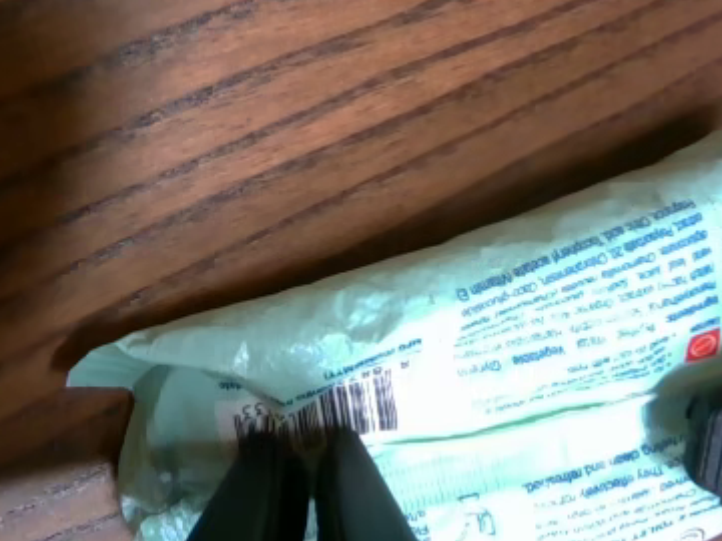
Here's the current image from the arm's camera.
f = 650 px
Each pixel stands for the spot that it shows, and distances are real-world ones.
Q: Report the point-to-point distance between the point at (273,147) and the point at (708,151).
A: 69 millimeters
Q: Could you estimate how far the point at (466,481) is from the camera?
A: 100 millimeters
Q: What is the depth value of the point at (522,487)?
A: 102 millimeters
